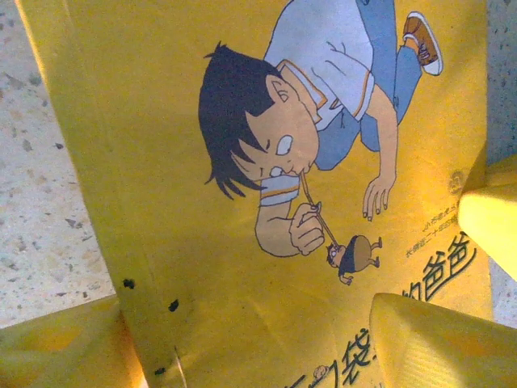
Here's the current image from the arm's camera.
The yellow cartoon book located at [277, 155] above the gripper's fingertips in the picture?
Yes.
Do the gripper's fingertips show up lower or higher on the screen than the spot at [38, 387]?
Higher.
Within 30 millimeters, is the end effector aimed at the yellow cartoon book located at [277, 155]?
No.
